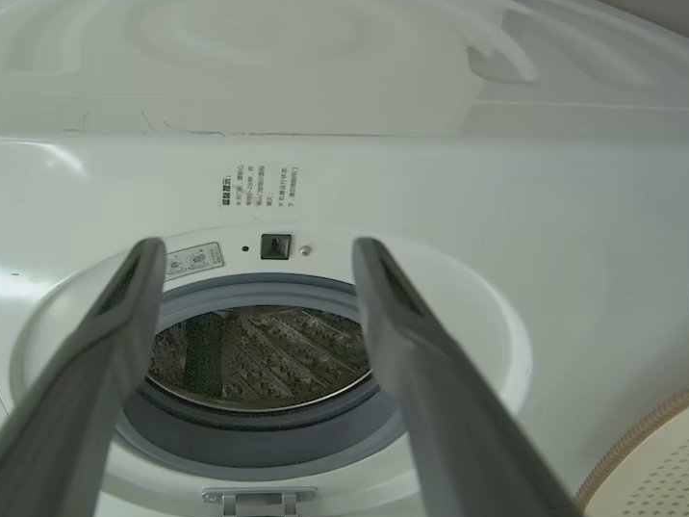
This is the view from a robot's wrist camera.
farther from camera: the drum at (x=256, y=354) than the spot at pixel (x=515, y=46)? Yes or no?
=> Yes.
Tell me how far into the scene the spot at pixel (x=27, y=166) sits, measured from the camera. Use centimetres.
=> Approx. 25.0 centimetres.
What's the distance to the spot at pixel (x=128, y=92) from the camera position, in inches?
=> Approx. 11.5 inches.
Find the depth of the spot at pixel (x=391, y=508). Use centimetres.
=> Approx. 64.1 centimetres.
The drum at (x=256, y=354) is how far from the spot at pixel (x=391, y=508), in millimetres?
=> Approx. 271 millimetres.
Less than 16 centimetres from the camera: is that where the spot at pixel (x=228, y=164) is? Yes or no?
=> No.
